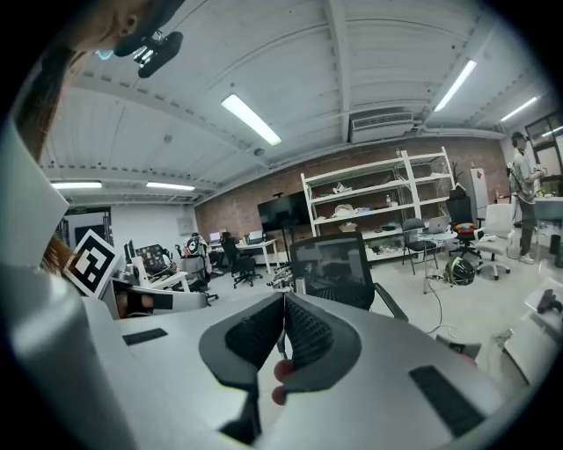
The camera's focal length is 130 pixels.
Distance, the chair at (335,268) to the surface at (325,132)? I get 3.14 meters.
between the surface at (340,186) and the chair at (335,268) which is further from camera It would be the surface at (340,186).
How much is the distance from the surface at (320,204) to the surface at (389,179)? About 1.75 meters apart.
Give me the depth of the surface at (385,281). Estimated at 1.65 meters.
